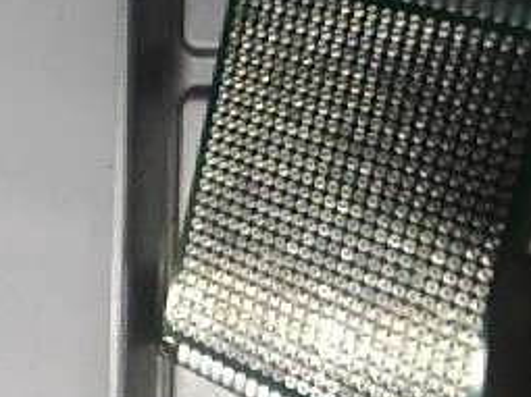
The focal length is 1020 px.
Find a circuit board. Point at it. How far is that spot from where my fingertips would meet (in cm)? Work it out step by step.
Where the fingertips would meet: at (198, 344), depth ≈ 11.7 cm
Circuit board: at (384, 98), depth ≈ 16.9 cm
Ahead = object depth − fingertip depth = 16.9 − 11.7 = 5.2 cm
Right of the fingertips ≈ 3.2 cm
Down from the fingertips ≈ -2.6 cm
Straight-line distance = √(ahead² + right² + down²) = √(5.2² + 3.2² + (-2.6)²) = 6.6 cm
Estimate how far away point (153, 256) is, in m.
0.197
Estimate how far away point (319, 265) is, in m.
0.176
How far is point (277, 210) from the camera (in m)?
0.181
